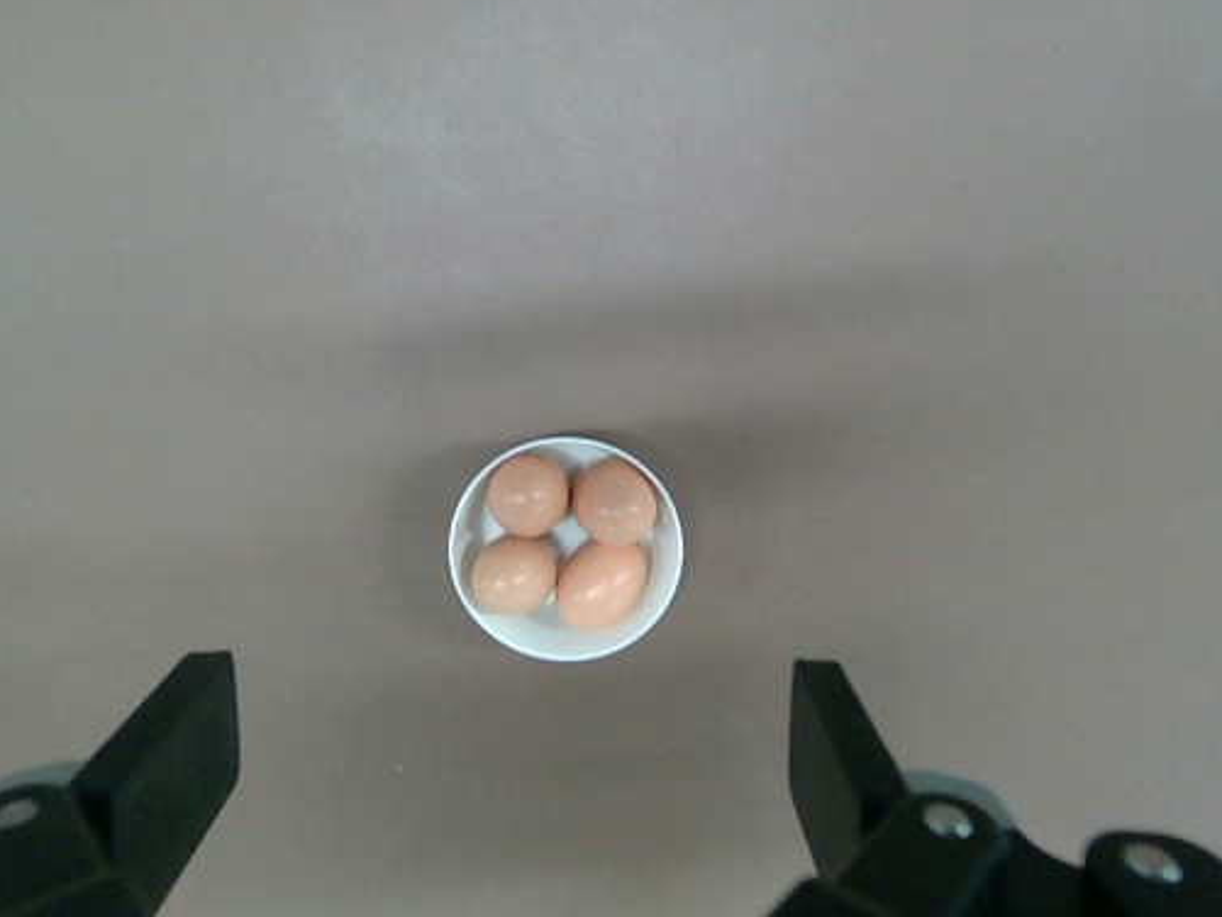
Q: Would a sleeve tailored to the egg at 603,581 be too loose on the bowl at 537,635?
A: no
Q: Which one could be packed into the other's tight-fitting case, the egg at 603,581 or the bowl at 537,635?
A: the egg
